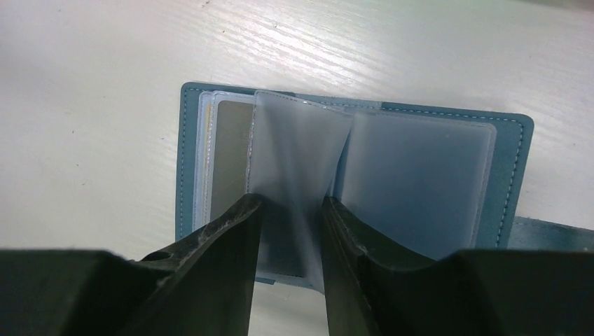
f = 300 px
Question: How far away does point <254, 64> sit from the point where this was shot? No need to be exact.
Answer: 0.15 m

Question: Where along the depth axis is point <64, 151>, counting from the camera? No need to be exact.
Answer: 0.17 m

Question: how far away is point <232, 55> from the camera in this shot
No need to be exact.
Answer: 0.15 m

